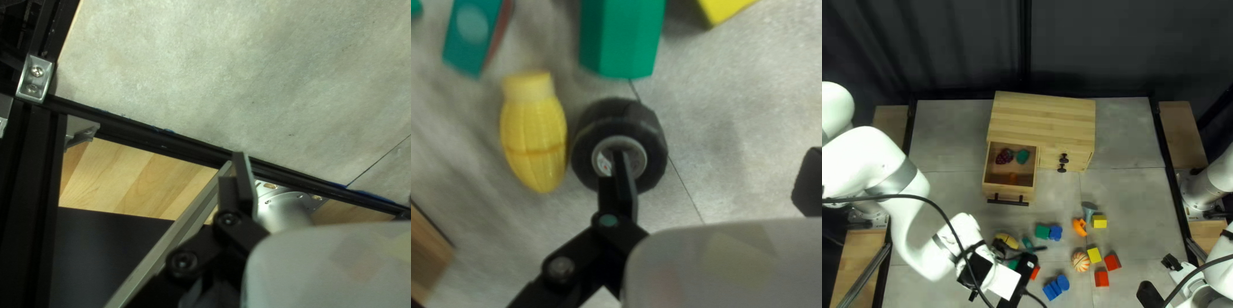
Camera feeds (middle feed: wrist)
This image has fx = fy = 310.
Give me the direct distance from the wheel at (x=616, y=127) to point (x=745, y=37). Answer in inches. About 3.2 inches
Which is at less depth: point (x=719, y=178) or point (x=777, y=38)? Point (x=777, y=38)
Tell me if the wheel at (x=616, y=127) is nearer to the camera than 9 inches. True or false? True
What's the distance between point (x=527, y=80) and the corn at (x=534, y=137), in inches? About 1.2 inches
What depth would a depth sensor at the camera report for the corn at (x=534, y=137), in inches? About 6.4 inches
